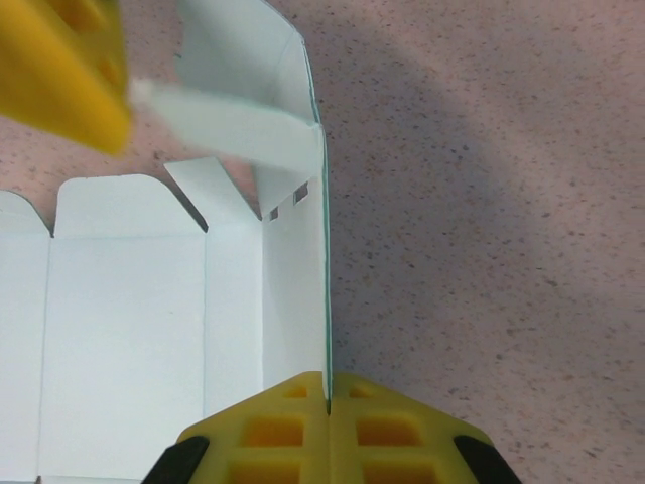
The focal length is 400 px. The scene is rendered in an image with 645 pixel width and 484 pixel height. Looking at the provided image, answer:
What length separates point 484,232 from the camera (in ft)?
0.874

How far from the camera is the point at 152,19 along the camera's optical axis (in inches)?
12.30

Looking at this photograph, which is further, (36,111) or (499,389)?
(499,389)

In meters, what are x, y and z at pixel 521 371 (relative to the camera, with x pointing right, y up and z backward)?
(0.123, -0.078, -0.244)

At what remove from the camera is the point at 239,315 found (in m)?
0.233

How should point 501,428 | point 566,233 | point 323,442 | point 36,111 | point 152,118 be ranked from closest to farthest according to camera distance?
point 323,442 < point 36,111 < point 501,428 < point 566,233 < point 152,118

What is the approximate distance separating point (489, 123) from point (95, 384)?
313mm

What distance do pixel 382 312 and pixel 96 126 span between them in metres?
0.197

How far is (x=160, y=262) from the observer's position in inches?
9.45

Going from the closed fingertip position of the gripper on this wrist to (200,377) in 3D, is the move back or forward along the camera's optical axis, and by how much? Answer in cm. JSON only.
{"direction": "forward", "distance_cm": 13.4}

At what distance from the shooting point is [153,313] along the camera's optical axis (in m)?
0.236

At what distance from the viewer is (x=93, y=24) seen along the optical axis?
0.315 feet

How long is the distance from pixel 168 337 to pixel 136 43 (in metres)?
0.232

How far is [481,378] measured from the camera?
9.58 inches

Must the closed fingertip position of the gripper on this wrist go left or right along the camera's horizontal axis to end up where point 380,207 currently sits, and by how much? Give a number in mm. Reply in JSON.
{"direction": "right", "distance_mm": 37}

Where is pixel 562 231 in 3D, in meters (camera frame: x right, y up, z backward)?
(0.162, 0.010, -0.266)

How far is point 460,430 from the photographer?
65mm

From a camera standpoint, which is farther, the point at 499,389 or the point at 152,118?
the point at 152,118

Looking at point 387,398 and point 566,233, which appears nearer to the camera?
point 387,398

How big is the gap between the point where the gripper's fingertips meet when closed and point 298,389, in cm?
1.4

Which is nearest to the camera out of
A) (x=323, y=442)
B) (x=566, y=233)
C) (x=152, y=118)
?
(x=323, y=442)

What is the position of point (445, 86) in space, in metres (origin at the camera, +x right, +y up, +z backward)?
(0.092, 0.120, -0.295)

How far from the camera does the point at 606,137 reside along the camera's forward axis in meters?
0.283

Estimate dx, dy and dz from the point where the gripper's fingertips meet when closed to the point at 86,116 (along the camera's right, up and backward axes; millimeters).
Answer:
(-60, 67, -3)

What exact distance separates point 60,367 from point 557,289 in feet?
1.031

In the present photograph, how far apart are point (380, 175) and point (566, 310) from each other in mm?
150

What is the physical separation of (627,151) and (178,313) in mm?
326
